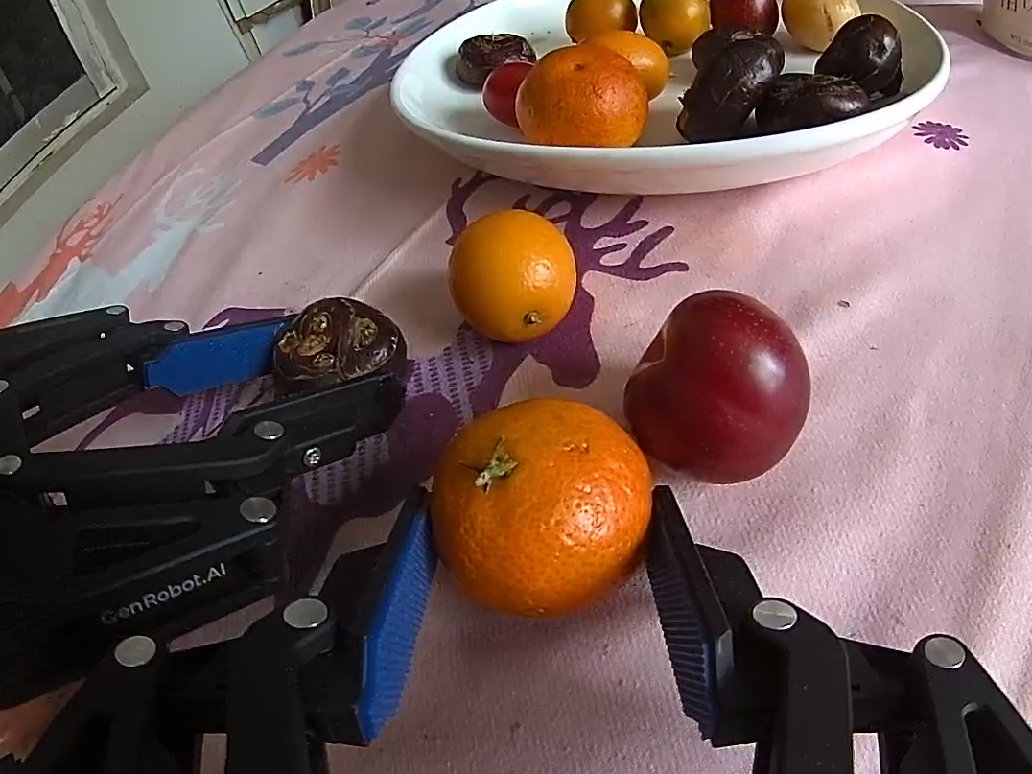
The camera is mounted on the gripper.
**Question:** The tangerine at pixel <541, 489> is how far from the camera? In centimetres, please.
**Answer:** Around 9.9 cm.

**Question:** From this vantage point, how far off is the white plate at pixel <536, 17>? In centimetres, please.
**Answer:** Looks like 31.8 cm.

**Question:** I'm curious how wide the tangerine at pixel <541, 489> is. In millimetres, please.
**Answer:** About 41 mm across.

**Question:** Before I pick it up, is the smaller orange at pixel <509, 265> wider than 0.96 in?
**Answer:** yes

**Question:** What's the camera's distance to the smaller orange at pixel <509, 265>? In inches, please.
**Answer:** Roughly 6.0 in.

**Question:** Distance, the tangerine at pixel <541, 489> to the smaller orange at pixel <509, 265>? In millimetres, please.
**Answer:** About 71 mm.

